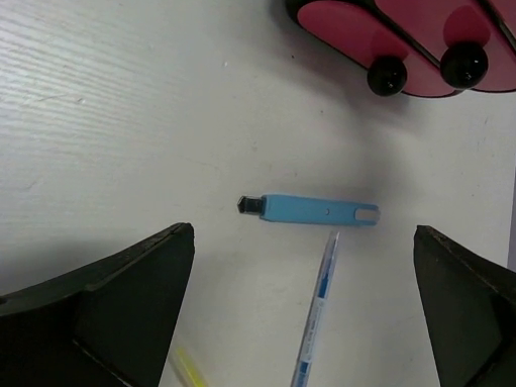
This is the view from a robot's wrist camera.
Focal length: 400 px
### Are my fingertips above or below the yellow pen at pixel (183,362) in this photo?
The fingertips appear above the yellow pen at pixel (183,362) in the photo.

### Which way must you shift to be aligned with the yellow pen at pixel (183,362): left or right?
Easy: left.

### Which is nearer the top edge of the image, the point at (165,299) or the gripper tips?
The gripper tips are nearer the top of the image than the point at (165,299).

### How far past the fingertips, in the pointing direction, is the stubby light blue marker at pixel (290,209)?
Around 0.080 metres to go.

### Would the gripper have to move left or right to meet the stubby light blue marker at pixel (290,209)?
I'm going with left.

